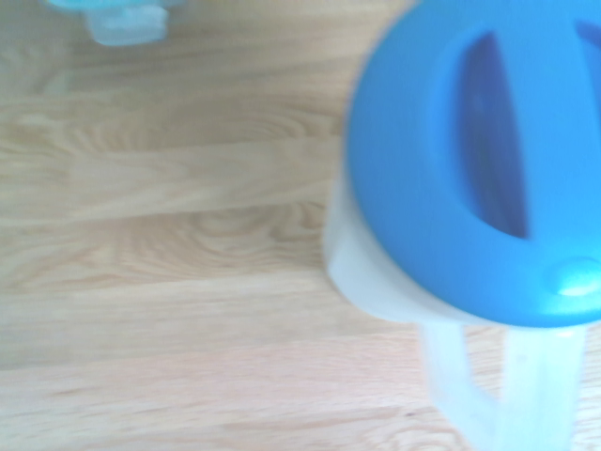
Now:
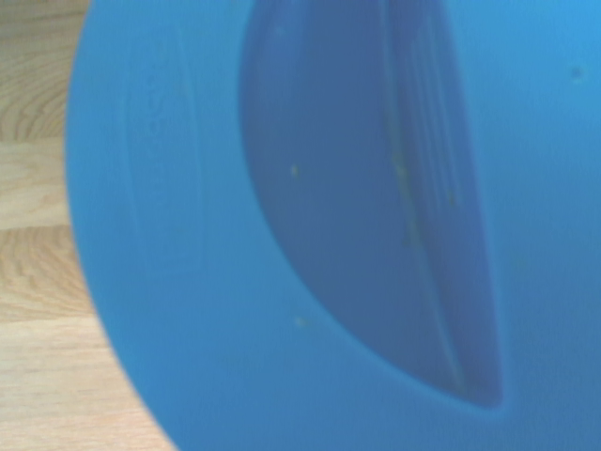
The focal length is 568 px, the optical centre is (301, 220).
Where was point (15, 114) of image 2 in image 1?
[143, 129]
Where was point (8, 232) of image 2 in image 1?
[141, 218]
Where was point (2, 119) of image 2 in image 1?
[133, 133]
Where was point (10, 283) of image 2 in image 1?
[144, 255]
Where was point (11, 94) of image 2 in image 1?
[139, 114]
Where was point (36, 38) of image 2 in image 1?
[156, 72]
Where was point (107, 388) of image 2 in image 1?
[218, 333]
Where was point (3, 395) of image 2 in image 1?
[140, 338]
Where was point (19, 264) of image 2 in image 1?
[150, 241]
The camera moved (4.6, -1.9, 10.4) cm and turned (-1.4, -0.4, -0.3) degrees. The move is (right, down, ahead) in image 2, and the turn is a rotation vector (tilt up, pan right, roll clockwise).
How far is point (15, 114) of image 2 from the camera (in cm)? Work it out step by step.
Match in image 1: (143, 129)
Lens distortion: small
With the camera's turn undone = (143, 129) rotated by (1.4, 0.4, 0.3) degrees = (147, 114)
Parallax in x = 147 − 15 = 132 px
Pixels from centre = 147 − 301 = -154 px
Depth = (focal length × move right − pixels from centre × move ahead) ÷ parallax = (568 × 4.6 − (-154) × 10.4) ÷ 132 = (2612.8 − (-1601.6)) ÷ 132 = 4214.4 ÷ 132 = 31.9 cm
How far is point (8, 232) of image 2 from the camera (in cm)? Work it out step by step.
Match in image 1: (141, 218)
Lens distortion: small
With the camera's turn undone = (141, 218) rotated by (1.4, 0.4, 0.3) degrees = (145, 203)
Parallax in x = 145 − 8 = 137 px
Pixels from centre = 145 − 301 = -156 px
Depth = (focal length × move right − pixels from centre × move ahead) ÷ parallax = (568 × 4.6 − (-156) × 10.4) ÷ 137 = (2612.8 − (-1622.4)) ÷ 137 = 4235.2 ÷ 137 = 30.9 cm
